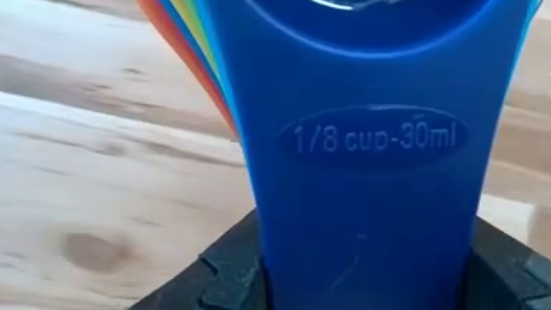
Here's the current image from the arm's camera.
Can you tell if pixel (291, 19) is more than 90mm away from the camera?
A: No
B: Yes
A

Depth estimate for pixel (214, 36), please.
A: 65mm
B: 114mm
A

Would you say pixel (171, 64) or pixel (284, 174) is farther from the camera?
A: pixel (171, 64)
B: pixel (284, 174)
A

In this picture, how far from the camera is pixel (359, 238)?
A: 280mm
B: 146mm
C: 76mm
C

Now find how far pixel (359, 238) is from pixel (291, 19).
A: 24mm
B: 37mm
B

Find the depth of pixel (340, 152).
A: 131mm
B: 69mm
B

